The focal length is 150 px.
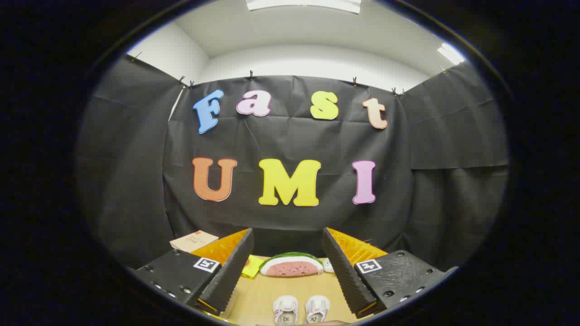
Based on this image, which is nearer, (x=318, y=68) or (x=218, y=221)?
(x=218, y=221)

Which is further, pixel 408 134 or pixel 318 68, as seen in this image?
pixel 318 68

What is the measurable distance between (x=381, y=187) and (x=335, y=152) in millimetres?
418

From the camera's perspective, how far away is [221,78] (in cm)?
101.1

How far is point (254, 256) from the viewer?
701mm

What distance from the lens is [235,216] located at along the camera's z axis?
80.5 cm

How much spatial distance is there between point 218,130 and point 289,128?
1.630 ft

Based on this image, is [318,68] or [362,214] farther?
[318,68]

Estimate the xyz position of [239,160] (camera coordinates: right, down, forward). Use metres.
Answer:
(-0.345, -0.039, 0.876)

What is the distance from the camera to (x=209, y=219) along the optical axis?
78.9cm

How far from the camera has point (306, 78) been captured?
95.2 cm

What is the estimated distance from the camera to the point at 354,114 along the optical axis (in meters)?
0.926

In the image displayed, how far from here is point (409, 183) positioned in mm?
829

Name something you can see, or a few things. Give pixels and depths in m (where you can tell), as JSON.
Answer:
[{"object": "cardboard-coloured box", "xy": [194, 241], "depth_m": 0.550}, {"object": "watermelon-slice toy", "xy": [292, 264], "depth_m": 0.502}, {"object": "wooden table", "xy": [263, 294]}]

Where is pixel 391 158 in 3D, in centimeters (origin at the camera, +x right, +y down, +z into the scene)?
(68.8, -5.8, 86.9)

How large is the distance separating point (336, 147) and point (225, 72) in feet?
4.403

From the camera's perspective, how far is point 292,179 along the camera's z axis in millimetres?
855

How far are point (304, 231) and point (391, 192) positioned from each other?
655mm
